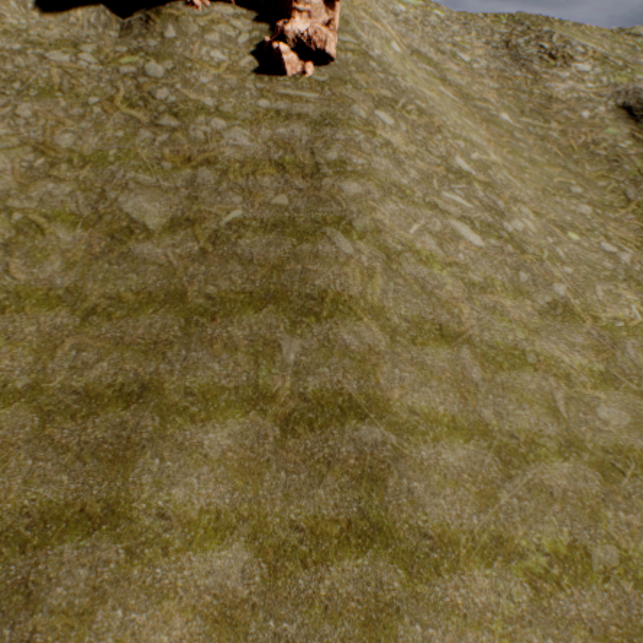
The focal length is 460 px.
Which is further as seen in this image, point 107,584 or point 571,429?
point 571,429

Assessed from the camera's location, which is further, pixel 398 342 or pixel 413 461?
pixel 398 342

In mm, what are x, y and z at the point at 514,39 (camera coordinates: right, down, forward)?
(15907, -23107, 39716)

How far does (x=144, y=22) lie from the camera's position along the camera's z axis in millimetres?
21953

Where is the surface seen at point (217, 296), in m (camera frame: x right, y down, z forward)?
(-3.12, -0.73, 13.91)

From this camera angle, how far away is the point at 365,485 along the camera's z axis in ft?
36.5

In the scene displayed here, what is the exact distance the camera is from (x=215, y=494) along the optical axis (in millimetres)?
10565

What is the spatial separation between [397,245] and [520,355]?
5.46 m

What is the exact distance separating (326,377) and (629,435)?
961cm

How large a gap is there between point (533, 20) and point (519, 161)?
85.4ft

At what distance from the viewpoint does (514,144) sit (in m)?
27.2

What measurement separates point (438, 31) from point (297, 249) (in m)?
31.9

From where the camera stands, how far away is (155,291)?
13981 mm

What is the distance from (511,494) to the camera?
39.0ft

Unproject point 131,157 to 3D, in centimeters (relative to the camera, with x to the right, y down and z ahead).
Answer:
(-706, -604, 1734)

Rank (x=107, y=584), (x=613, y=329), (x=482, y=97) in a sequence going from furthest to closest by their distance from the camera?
(x=482, y=97) → (x=613, y=329) → (x=107, y=584)

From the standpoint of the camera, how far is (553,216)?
2244cm

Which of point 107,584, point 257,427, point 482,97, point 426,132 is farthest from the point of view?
point 482,97

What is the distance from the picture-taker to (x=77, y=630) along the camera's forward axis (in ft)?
28.1

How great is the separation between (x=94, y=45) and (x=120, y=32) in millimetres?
1880

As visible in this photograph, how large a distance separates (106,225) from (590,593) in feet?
56.4

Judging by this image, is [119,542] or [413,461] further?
[413,461]

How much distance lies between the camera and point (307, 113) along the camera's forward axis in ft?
64.1
